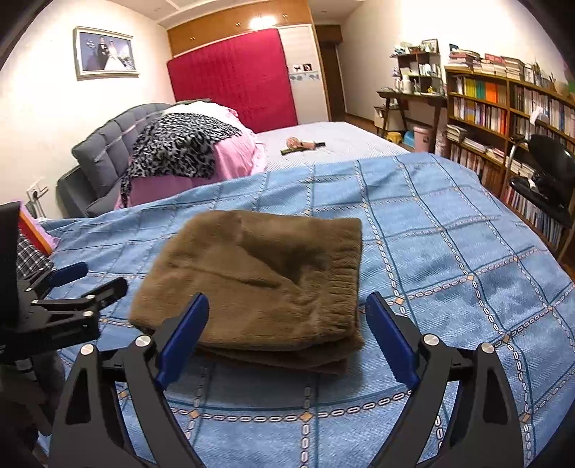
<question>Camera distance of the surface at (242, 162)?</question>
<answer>~105.0 centimetres</answer>
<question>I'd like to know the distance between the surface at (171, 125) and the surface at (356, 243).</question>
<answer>~130.8 centimetres</answer>
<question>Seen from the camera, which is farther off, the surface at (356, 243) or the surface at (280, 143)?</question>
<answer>the surface at (280, 143)</answer>
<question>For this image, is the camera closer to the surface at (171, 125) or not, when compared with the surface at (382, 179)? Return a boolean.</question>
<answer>false</answer>
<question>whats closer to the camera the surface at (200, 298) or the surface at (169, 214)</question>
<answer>the surface at (200, 298)</answer>
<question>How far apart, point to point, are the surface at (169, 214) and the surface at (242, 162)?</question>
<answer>~58.1 centimetres</answer>
